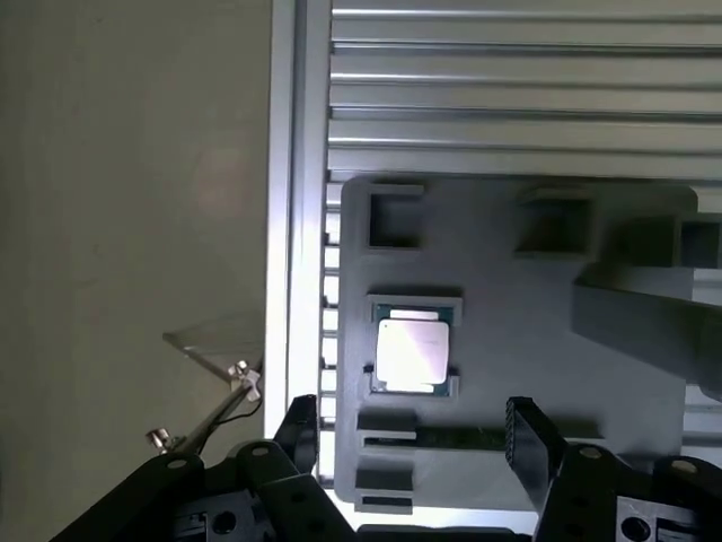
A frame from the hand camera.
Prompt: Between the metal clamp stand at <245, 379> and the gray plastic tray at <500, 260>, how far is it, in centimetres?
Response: 60.5 cm.

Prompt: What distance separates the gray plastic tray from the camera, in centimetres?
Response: 27.0 cm.

